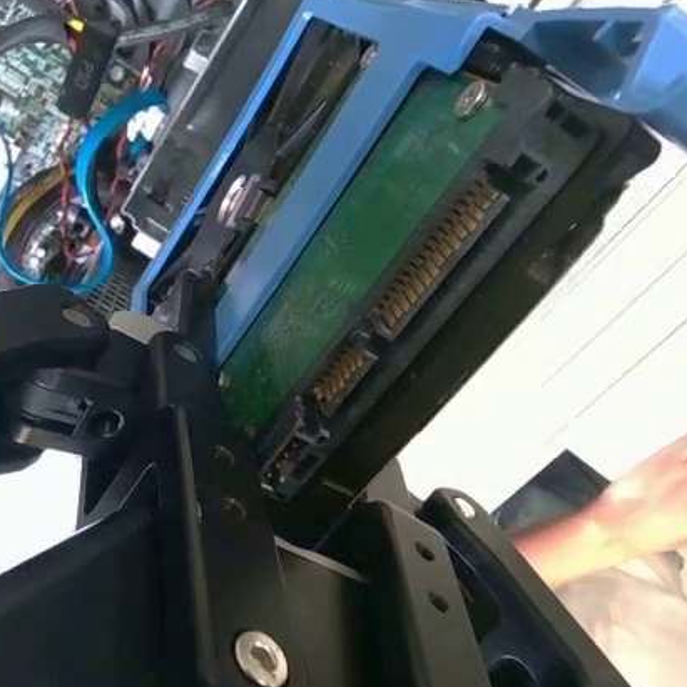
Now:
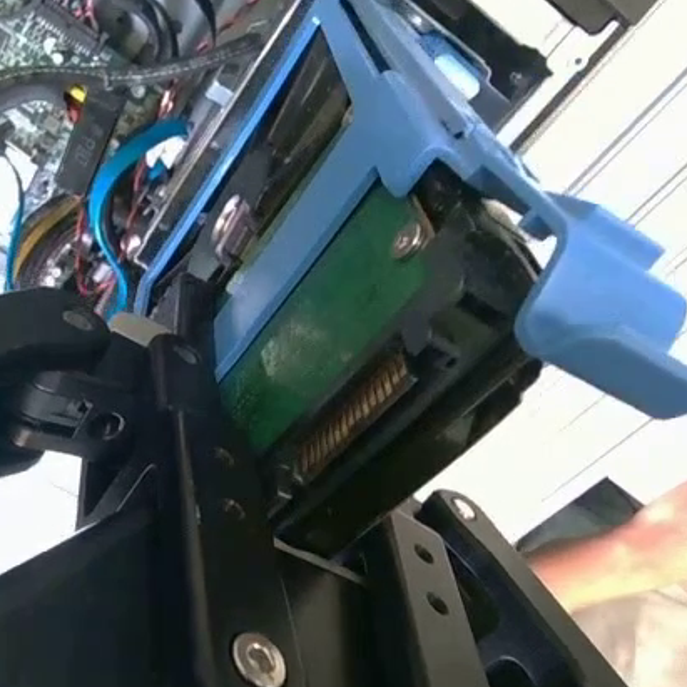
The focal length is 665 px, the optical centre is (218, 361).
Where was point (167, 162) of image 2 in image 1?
[148, 136]
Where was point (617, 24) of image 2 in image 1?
out of view
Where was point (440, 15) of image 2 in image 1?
out of view
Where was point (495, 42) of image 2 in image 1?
out of view
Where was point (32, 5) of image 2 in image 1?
out of view
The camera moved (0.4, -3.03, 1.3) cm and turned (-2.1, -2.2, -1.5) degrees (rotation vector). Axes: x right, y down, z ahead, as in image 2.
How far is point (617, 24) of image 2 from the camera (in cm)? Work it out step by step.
Same point in image 1: out of view, so can't triangulate
Depth ≈ 16.9 cm
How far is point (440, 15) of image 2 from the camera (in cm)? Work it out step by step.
Same point in image 1: out of view, so can't triangulate
Depth ≈ 18.4 cm
